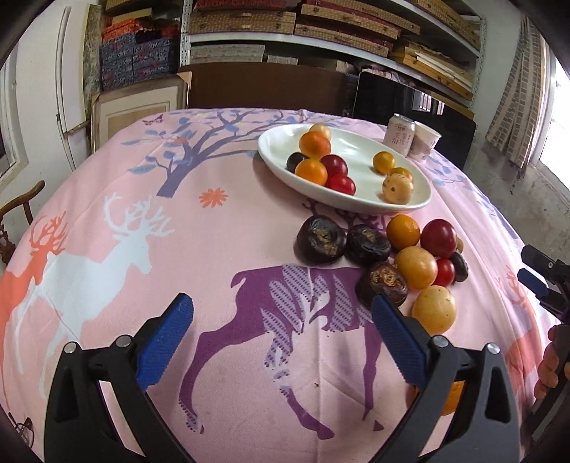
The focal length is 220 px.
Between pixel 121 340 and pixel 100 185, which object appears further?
pixel 100 185

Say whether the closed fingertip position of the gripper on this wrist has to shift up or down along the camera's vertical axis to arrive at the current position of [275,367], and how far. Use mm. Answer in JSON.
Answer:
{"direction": "down", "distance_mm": 48}

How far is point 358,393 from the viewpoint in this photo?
0.11 m

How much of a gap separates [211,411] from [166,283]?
100 millimetres

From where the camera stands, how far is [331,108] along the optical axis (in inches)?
40.50

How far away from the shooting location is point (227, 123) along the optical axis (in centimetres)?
41.2

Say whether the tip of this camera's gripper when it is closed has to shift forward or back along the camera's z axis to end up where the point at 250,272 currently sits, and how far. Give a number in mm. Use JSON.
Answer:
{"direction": "forward", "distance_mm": 38}

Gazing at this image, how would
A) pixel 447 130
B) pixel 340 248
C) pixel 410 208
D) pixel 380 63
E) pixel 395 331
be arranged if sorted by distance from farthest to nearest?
pixel 447 130
pixel 380 63
pixel 410 208
pixel 340 248
pixel 395 331

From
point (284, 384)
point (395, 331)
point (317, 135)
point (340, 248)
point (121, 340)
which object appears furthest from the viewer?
point (317, 135)

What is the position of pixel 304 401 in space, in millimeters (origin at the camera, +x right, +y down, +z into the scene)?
(14, 101, 105)

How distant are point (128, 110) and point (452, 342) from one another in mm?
1430

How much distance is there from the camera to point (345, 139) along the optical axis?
37.3 centimetres

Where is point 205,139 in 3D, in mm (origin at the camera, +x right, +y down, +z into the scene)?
(-133, -167, 343)

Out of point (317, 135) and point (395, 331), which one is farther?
point (317, 135)

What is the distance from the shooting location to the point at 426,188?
10.09 inches

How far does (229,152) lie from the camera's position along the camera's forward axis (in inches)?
12.22

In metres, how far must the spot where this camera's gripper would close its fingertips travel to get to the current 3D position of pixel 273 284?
0.04

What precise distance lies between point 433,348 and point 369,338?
0.08 meters

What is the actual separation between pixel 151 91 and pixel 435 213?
1.27 metres

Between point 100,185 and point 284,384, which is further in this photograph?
point 100,185

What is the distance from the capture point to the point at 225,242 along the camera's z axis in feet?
0.62

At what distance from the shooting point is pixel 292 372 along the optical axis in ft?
0.39

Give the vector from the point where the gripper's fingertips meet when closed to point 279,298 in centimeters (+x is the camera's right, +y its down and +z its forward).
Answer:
(-0.1, 1.2, 2.6)

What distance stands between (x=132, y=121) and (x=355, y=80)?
48.43 inches

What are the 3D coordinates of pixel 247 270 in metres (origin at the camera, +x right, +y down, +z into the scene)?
(-0.027, 0.028, 0.171)

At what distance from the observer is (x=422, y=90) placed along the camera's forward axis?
3.152 ft

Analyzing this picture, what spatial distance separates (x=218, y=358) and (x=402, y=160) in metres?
0.39
